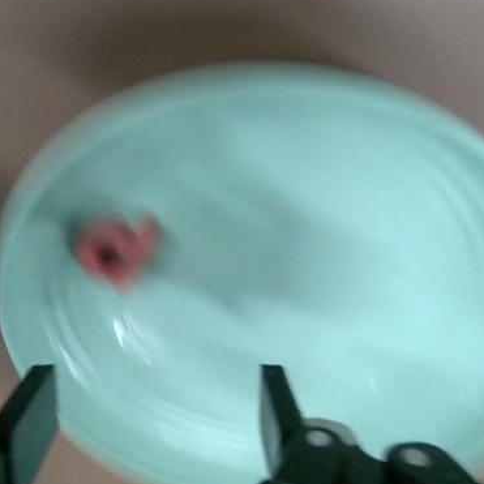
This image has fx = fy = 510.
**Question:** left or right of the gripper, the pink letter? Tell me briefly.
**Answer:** Left, no doubt.

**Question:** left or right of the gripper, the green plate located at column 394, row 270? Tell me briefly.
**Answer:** Right, no doubt.

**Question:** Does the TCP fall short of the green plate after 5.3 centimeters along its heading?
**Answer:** no

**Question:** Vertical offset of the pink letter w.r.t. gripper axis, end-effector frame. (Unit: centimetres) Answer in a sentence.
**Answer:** You need 4.0 centimeters up.

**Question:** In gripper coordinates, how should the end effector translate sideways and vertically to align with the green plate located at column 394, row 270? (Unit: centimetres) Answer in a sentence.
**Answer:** The gripper should go 8.5 centimeters right and 3.3 centimeters up.

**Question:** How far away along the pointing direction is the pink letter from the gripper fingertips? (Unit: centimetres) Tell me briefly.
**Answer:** Approximately 2.7 centimeters.

